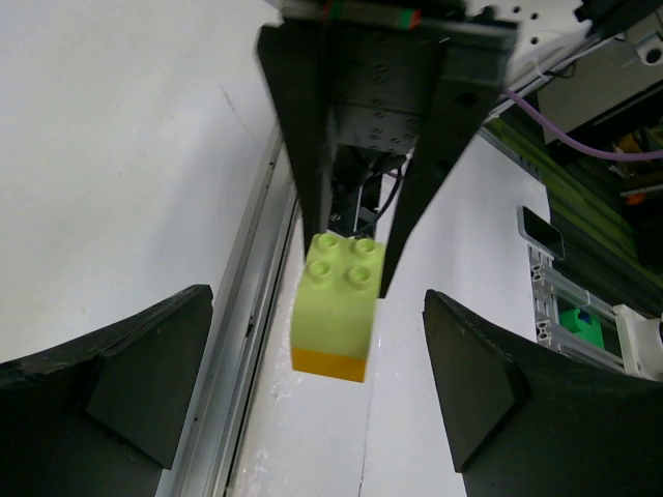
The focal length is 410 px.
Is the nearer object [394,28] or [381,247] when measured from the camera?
[394,28]

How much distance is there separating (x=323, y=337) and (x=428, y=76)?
0.10 metres

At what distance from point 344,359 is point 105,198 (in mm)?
346

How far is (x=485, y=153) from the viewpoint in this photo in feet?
2.86

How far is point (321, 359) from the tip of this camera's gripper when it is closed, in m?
0.03

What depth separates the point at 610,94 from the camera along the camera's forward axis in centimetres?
301.7

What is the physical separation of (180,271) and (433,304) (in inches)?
13.50

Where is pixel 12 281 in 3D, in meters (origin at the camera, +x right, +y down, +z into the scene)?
(-0.267, 0.024, 0.337)

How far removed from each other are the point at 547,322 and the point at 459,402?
2.444ft

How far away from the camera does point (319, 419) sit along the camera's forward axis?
17.40 inches

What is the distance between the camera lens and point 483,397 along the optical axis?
90 millimetres

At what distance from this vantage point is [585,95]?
10.492 ft

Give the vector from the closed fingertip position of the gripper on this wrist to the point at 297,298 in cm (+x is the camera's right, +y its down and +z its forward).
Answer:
(-0.7, 0.2, 1.3)

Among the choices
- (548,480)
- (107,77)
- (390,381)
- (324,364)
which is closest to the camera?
(548,480)

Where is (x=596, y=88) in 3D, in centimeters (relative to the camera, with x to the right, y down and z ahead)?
(207.2, -128.3, 315.1)

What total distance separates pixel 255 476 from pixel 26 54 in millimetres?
478

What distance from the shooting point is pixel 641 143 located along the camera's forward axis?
3.48 metres

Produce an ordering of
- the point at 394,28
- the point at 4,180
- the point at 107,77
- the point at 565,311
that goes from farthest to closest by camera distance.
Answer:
the point at 565,311, the point at 107,77, the point at 4,180, the point at 394,28

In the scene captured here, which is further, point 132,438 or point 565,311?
point 565,311

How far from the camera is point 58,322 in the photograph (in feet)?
1.13

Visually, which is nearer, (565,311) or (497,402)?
(497,402)

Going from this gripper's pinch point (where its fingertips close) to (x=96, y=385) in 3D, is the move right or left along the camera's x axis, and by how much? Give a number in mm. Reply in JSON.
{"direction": "left", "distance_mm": 40}

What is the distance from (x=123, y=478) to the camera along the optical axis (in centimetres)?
8.9

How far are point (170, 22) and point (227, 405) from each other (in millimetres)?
479

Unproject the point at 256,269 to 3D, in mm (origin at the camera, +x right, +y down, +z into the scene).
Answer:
(-88, 20, 476)

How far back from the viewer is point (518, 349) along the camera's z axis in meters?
0.09

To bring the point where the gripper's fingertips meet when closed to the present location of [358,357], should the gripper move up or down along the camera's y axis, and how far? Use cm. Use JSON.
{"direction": "down", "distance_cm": 2.5}
